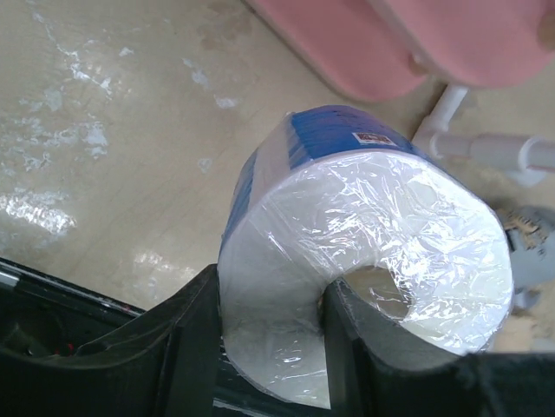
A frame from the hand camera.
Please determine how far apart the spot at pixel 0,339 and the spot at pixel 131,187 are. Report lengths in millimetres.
About 174 mm

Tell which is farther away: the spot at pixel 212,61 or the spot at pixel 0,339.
The spot at pixel 212,61

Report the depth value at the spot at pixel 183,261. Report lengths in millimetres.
About 435 mm

